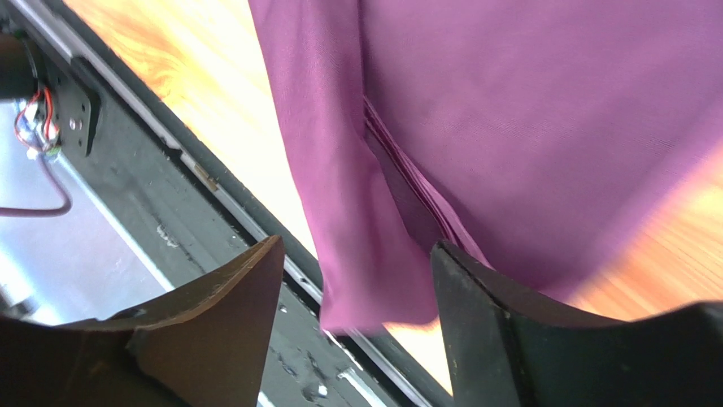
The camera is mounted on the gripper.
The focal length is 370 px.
[INFO] the spot at (140, 206) depth estimate: 33.0cm.
[INFO] which farther the spot at (239, 199) vs the spot at (599, 163): The spot at (239, 199).
[INFO] camera depth of the spot at (300, 301): 26.3cm.
[INFO] Distance (the spot at (162, 125), the spot at (144, 183)): 6.0cm.
[INFO] distance camera to the spot at (251, 134): 24.1cm.
